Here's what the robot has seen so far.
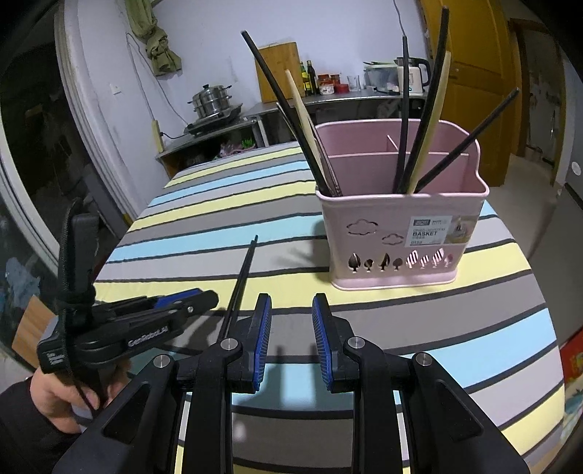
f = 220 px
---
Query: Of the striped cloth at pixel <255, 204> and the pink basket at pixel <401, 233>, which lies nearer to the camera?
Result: That would be the pink basket.
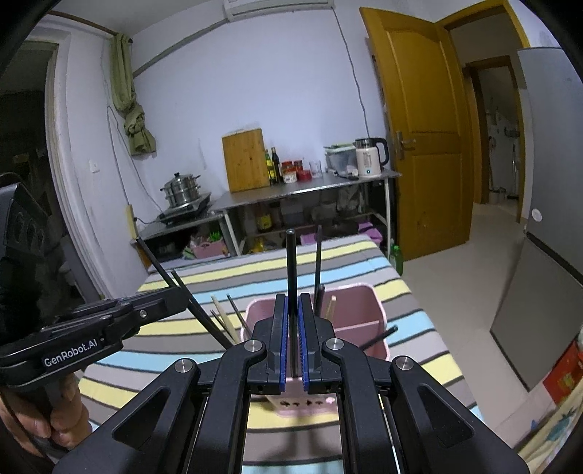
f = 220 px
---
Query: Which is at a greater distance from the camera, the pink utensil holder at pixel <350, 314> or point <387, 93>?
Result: Point <387, 93>.
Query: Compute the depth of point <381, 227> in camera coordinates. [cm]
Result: Somewhere near 150.5 cm.
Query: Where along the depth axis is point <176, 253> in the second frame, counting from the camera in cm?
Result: About 139.8 cm.
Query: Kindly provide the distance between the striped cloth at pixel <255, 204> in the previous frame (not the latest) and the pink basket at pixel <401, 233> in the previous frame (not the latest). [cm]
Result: I get 26.0 cm.
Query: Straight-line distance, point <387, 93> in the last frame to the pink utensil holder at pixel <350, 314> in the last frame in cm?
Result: Looks like 141.5 cm.
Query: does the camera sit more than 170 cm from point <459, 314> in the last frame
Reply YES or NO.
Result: NO
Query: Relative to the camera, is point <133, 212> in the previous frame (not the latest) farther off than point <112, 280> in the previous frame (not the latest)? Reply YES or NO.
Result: YES
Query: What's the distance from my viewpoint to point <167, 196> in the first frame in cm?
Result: Depth: 50.2 cm.
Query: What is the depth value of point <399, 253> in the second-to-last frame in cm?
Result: It's about 17.7 cm away.
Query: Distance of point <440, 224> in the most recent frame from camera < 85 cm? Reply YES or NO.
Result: NO
